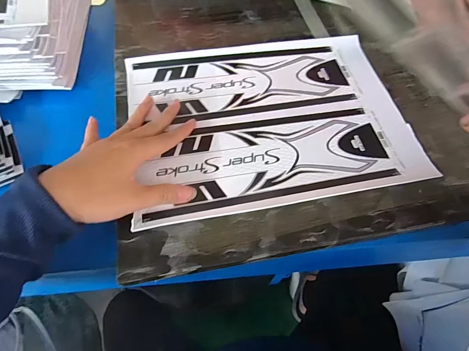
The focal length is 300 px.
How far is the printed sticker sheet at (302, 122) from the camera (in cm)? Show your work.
Edges: (130, 229), (442, 175)
Physical size ~ 37.9 cm
Size in pixels = sqrt((442 - 130)**2 + (229 - 175)**2) = 317 px
Distance from the camera = focal length * physical size / size in pixels = 300 * 37.9 / 317 = 35.9 cm
